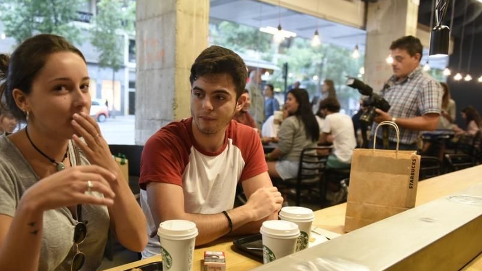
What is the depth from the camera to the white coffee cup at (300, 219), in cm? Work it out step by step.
Edges: (296, 206), (296, 251)
True size across the view ≈ 13.5 cm
Size in the image = 251 - 206 = 45 px
Focal length ≈ 390 px
Depth = focal length * true size / size in the image = 390 * 13.5 / 45 = 117.0 cm
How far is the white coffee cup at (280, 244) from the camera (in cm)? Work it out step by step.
Edges: (268, 220), (268, 263)
True size across the view ≈ 11.5 cm
Size in the image = 263 - 220 = 43 px
Depth = focal length * true size / size in the image = 390 * 11.5 / 43 = 104.3 cm
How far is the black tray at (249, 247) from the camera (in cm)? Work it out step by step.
Edges: (232, 247), (262, 247)
True size across the view ≈ 10.6 cm
Size in the image = 262 - 232 = 30 px
Depth = focal length * true size / size in the image = 390 * 10.6 / 30 = 137.8 cm
